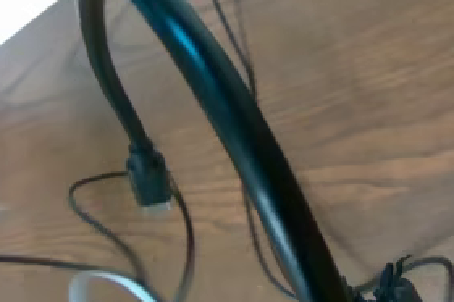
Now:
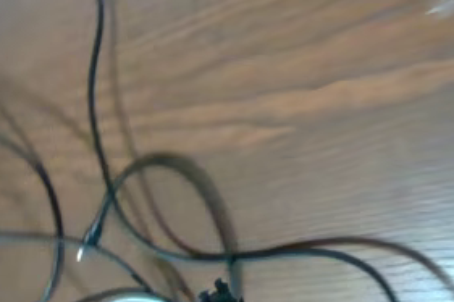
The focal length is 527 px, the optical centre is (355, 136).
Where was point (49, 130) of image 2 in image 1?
[197, 184]
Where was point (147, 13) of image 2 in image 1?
[291, 92]
